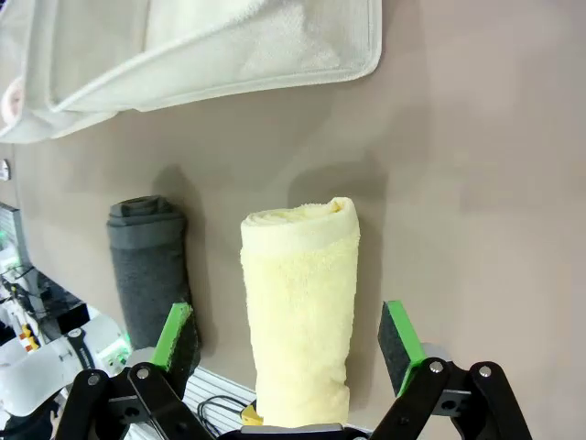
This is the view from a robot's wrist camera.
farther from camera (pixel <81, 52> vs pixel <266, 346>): pixel <81, 52>
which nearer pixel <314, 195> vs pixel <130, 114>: pixel <314, 195>
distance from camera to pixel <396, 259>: 24.6 cm
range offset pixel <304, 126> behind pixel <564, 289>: 7.9 cm
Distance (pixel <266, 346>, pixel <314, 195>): 12.4 cm
